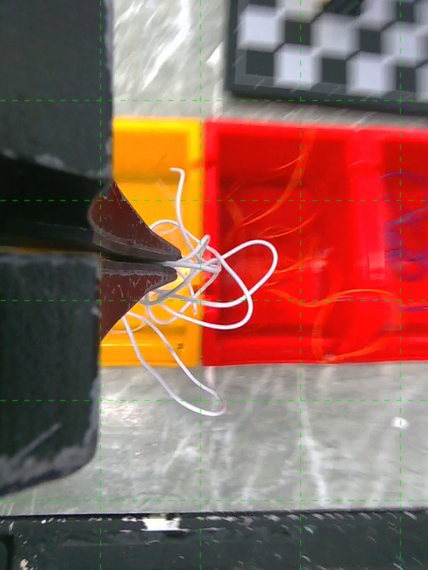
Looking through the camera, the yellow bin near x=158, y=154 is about 11 inches away.
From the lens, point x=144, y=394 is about 12 inches away.
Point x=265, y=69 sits 13 inches from the camera.
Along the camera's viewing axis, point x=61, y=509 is 11 inches out.
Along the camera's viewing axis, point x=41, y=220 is 2 inches out.
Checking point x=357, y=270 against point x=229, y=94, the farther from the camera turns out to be point x=229, y=94.
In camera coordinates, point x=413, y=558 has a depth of 12 inches.
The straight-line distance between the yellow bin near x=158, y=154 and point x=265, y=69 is 6 inches.
